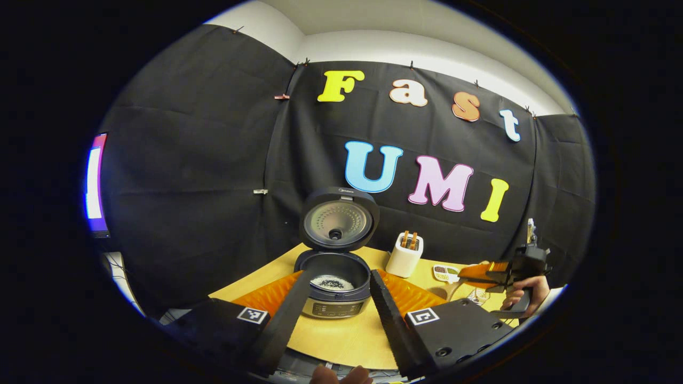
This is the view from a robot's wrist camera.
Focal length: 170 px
Let me know the depth of the rice cooker at [333, 299]. In inches, please. Digits only. Answer: 13.1
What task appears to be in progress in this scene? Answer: Opening or closing a rice cooker
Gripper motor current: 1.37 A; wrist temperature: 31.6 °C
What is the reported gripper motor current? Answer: 1.37 A
Say the depth of the spot at [404, 256]. In inches, please. Digits only. Answer: 25.8
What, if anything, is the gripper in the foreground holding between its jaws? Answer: Nothing; its jaws are open
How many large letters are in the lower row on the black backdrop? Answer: There are three letters in the lower row.
